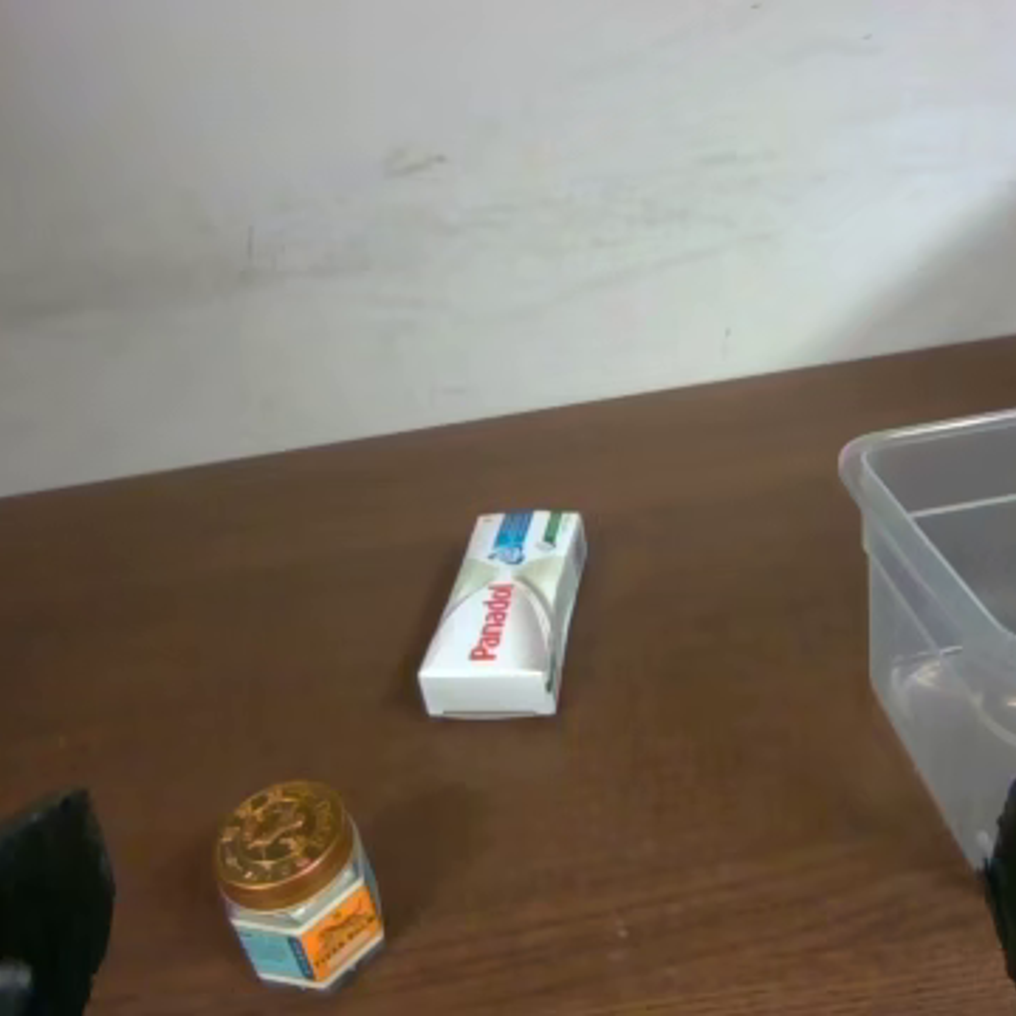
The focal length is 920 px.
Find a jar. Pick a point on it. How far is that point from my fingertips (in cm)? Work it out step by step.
Where the fingertips would meet: at (549, 834), depth ≈ 9.5 cm
Jar: at (294, 879), depth ≈ 24.7 cm
Ahead = object depth - fingertip depth = 24.7 - 9.5 = 15.2 cm
Right of the fingertips ≈ -7.0 cm
Down from the fingertips ≈ 6.6 cm
Straight-line distance = √(ahead² + right² + down²) = √(15.2² + (-7.0)² + 6.6²) = 18.0 cm
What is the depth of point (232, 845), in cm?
25.8
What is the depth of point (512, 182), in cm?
55.3
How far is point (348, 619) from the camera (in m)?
0.439
